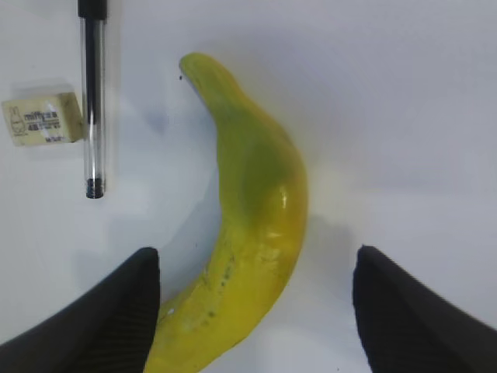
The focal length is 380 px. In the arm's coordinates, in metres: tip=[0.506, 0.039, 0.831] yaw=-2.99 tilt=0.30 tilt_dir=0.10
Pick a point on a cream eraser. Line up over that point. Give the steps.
Cream eraser: pixel (43, 119)
Spot straight below the gripper: (272, 243)
Error right in the image ≈ -0.111 m
Error up in the image ≈ 0.034 m
Image right, in the arm's axes = (cos(yaw), sin(yaw)) = (cos(-2.99), sin(-2.99)) = (-0.989, -0.151)
Image up, in the arm's axes = (-sin(yaw), cos(yaw)) = (0.151, -0.989)
Move = error right × image right + error up × image up = -0.111 × (-0.989, -0.151) + 0.034 × (0.151, -0.989) = (0.115, -0.017) m
Goal = tip + move = (0.506, 0.039) + (0.115, -0.017) = (0.621, 0.022) m
Distance to move = √(0.115² + (-0.017)²) = 0.116 m
Already lined up (within 0.02 m)? 0.116 ≥ 0.02, so no
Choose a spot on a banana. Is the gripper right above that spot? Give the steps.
Banana: pixel (259, 194)
Spot straight below the gripper: (272, 243)
Error right in the image ≈ -0.005 m
Error up in the image ≈ 0.018 m
Image right, in the arm's axes = (cos(yaw), sin(yaw)) = (cos(-2.99), sin(-2.99)) = (-0.989, -0.151)
Image up, in the arm's axes = (-sin(yaw), cos(yaw)) = (0.151, -0.989)
Move = error right × image right + error up × image up = -0.005 × (-0.989, -0.151) + 0.018 × (0.151, -0.989) = (0.008, -0.017) m
Goal = tip + move = (0.506, 0.039) + (0.008, -0.017) = (0.514, 0.022) m
Distance to move = √(0.008² + (-0.017)²) = 0.019 m
Lined up (within 0.02 m)? 0.019 < 0.02, so yes
